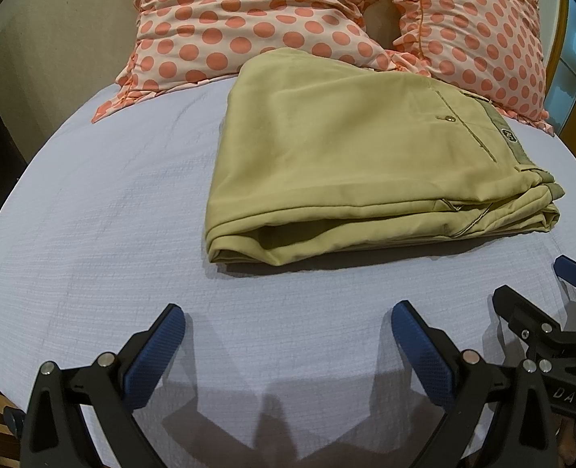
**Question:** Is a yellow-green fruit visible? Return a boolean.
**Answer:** false

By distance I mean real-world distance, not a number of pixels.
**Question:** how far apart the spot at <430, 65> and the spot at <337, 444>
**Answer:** 49.1 centimeters

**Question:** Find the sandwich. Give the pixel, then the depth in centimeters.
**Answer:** I can't spot any sandwich.

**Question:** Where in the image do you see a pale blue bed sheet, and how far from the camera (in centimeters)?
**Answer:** <101, 225>, 15.0 centimeters

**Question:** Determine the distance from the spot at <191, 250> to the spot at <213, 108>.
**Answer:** 17.6 centimeters

